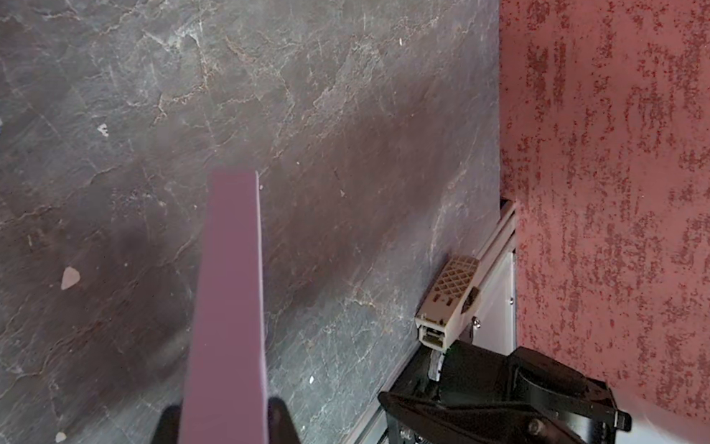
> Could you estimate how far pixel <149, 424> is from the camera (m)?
approx. 0.23 meters
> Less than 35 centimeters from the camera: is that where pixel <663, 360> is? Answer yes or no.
no
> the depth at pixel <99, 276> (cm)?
approx. 19 centimeters
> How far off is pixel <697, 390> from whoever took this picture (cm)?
approx. 80 centimeters
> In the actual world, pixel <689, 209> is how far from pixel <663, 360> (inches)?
approx. 8 inches
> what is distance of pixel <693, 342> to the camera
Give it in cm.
approx. 77 centimeters
